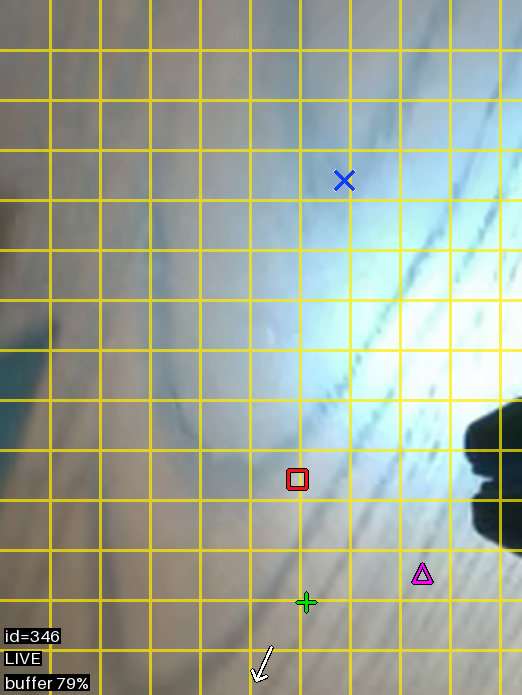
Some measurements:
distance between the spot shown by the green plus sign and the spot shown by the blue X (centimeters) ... 14.0
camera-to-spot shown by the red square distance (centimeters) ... 31.6
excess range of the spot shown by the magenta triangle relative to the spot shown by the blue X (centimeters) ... 5.5
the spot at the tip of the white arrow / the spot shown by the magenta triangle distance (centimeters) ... 7.1
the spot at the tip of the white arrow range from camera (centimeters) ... 34.9
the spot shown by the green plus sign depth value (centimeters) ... 33.6
